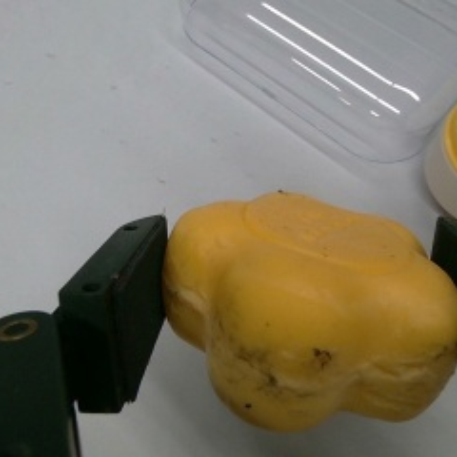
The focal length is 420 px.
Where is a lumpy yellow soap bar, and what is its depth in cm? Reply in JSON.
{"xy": [317, 305], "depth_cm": 6.8}
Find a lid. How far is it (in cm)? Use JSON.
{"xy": [366, 65], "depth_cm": 18.7}
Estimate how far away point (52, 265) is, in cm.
15.1
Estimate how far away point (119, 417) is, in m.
0.131
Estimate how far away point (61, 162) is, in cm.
16.8
